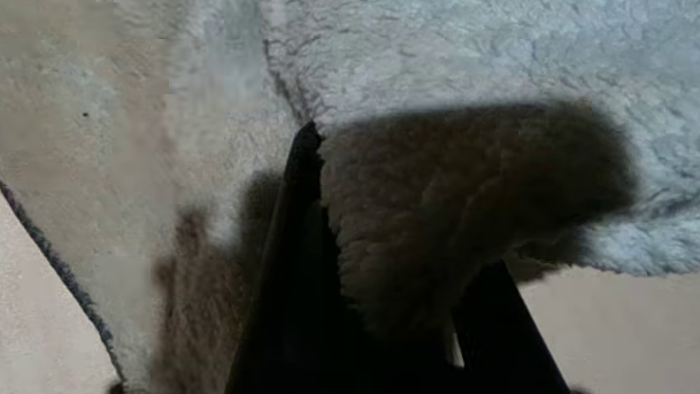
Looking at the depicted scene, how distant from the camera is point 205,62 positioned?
0.14 meters

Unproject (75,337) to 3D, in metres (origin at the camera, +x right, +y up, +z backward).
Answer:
(-0.067, -0.034, -0.179)

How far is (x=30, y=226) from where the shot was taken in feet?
0.54

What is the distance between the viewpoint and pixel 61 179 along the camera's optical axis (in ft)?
0.53

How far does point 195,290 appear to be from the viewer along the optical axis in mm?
145

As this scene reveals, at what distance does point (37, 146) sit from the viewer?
0.16 meters

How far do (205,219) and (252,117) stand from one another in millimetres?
22

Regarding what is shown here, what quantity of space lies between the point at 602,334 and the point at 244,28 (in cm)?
12.7

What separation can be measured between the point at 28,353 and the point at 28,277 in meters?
0.02

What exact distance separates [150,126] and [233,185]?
0.03 meters

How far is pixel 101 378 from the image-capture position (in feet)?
0.59

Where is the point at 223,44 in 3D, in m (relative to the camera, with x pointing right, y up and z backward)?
(-0.025, 0.030, -0.143)

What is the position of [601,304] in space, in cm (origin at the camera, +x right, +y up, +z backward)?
(6.6, -2.9, -20.5)

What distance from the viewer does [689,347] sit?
0.21 m

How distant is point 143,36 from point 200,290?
0.05 metres

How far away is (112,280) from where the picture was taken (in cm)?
15.8

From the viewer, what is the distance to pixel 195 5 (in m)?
0.15

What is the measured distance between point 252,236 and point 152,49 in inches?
1.79
